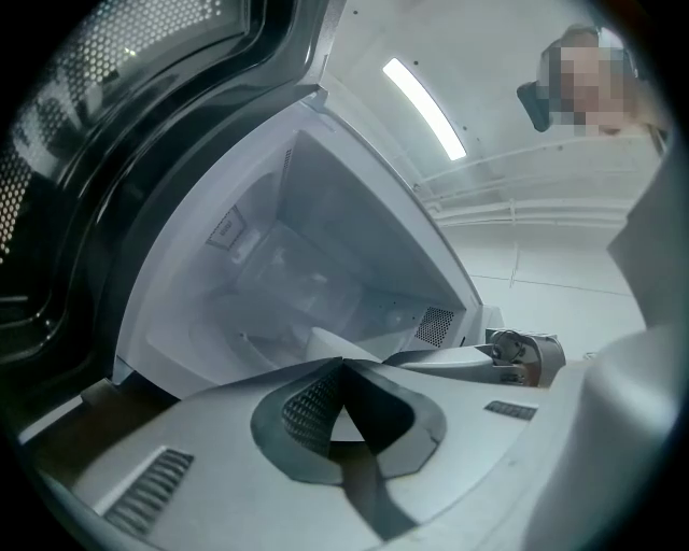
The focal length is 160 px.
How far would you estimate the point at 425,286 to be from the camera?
213 mm

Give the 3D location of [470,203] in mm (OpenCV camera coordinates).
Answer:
(2105, -1203, 2169)

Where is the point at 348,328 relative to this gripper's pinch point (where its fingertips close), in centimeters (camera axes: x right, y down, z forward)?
(0.2, 7.9, 28.6)

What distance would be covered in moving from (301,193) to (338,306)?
0.989 feet

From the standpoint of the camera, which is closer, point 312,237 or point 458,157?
point 312,237

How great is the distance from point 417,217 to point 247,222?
0.242 metres

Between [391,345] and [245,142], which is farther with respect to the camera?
[391,345]

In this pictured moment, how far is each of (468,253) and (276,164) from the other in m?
2.753

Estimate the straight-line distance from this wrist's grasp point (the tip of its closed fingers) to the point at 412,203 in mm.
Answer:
134

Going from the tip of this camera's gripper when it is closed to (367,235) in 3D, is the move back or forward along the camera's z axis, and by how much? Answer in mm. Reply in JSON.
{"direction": "forward", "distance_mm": 79}

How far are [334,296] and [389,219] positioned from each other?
30.1 cm

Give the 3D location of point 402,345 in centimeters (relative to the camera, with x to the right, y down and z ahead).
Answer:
(9.5, 11.6, 24.8)

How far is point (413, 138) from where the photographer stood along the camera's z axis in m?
1.881

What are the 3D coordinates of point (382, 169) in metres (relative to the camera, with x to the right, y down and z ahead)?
(0.032, -0.089, 0.120)

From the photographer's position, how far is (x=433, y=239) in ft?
0.497

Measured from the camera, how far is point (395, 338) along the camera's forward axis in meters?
0.267

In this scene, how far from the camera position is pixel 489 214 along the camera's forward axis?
1.651 metres

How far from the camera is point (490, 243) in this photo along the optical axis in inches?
73.49

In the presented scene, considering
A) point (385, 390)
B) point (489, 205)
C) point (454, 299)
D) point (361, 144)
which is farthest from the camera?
point (489, 205)

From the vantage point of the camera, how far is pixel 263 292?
33.4 centimetres

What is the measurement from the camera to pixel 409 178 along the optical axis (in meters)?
2.517

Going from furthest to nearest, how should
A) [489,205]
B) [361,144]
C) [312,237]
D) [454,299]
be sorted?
1. [489,205]
2. [312,237]
3. [454,299]
4. [361,144]

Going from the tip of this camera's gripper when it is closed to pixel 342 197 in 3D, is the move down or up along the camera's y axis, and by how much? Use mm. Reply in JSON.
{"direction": "up", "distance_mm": 129}

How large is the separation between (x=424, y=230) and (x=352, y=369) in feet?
0.446

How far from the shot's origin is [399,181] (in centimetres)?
12.6

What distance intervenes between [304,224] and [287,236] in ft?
0.259

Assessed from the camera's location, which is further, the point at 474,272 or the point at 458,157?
the point at 474,272
